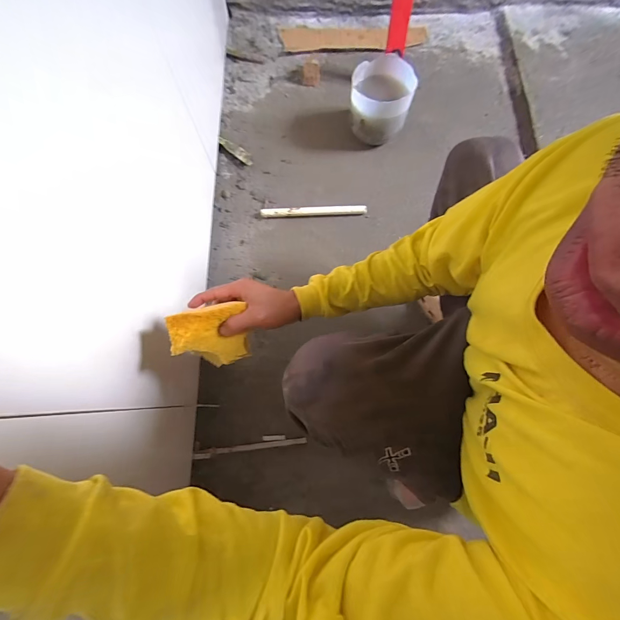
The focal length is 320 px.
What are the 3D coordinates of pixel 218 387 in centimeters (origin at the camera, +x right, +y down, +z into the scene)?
(-20.6, 17.3, 71.2)

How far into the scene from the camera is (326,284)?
45.3 cm

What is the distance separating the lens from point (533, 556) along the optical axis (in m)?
0.170

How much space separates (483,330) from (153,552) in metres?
0.295

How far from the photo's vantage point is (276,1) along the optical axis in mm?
951

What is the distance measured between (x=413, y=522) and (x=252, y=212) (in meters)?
0.808

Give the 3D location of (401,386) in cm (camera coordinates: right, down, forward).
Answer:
(10.7, 8.9, 37.1)

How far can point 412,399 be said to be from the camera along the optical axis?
14.79 inches

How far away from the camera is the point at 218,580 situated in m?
0.198

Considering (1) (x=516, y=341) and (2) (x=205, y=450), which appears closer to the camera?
(1) (x=516, y=341)

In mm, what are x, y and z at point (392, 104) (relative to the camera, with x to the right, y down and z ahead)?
(198, -496, 766)

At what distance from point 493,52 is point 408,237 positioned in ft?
3.267

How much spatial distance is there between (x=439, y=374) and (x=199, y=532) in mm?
301

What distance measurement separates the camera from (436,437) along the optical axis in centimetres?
39.2

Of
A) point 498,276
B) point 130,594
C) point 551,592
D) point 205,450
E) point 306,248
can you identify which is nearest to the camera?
point 551,592

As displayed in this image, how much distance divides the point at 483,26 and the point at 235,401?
4.517 feet

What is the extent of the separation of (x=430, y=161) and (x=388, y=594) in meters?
0.928

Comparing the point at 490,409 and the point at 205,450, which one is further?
the point at 205,450

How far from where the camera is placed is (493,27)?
1022 mm

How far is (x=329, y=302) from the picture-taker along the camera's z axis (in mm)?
462

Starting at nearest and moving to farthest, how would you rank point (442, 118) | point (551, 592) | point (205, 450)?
point (551, 592) < point (205, 450) < point (442, 118)

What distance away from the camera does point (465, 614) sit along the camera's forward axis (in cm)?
17.1

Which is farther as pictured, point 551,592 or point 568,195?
point 568,195
